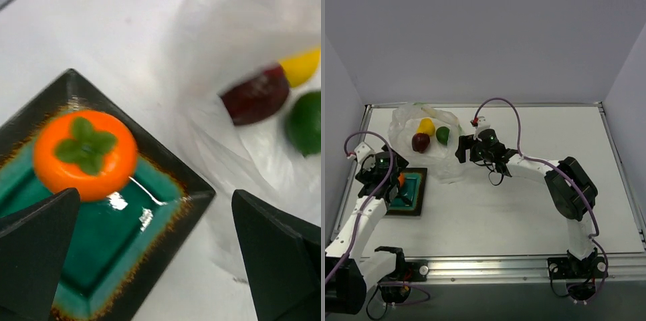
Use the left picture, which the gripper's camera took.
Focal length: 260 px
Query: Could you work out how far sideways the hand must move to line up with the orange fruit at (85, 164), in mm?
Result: It comes to 60 mm to the left.
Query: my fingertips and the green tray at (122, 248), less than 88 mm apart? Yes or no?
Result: no
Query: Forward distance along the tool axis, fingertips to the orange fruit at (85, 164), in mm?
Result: 54 mm along the approach axis.
